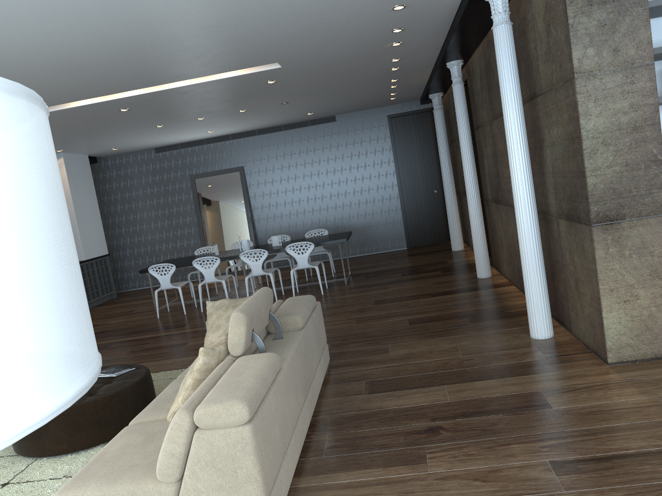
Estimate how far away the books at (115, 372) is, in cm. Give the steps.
Edge pixels: (101, 371), (135, 369)
True span ≈ 27.8 cm
Span in pixels = sqrt((135 - 101)^2 + (371 - 369)^2) = 34 px
Focal length ≈ 570 px
Distance from the camera = focal length * true span / span in pixels = 570 * 27.8 / 34 = 466.1 cm
